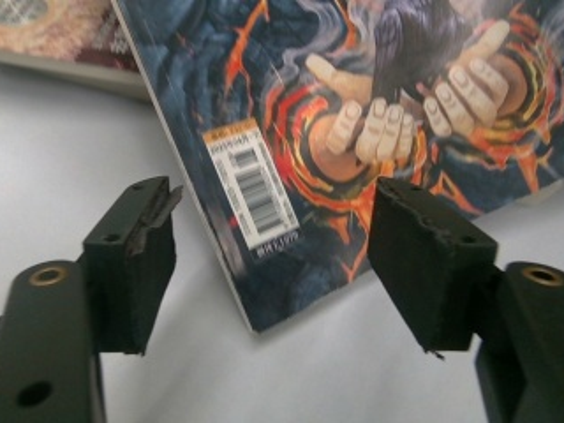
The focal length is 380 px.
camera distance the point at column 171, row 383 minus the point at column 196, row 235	-2.8 centimetres
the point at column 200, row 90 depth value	11.9 centimetres
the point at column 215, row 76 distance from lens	12.1 centimetres
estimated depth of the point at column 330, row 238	13.2 centimetres
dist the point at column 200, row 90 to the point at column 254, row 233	4.8 centimetres
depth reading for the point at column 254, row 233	12.1 centimetres
